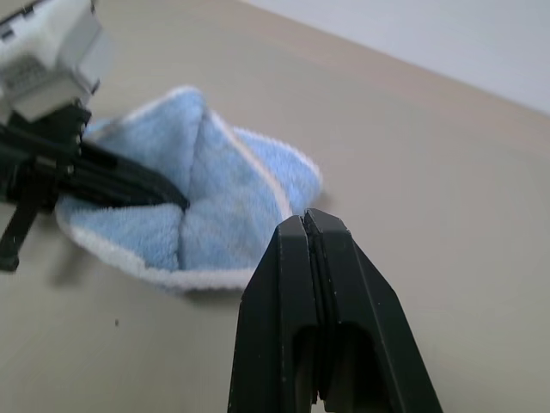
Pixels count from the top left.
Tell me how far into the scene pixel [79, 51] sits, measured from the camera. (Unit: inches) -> Approximately 5.5 in
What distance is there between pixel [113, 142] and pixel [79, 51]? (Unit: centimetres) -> Approximately 8.9 cm
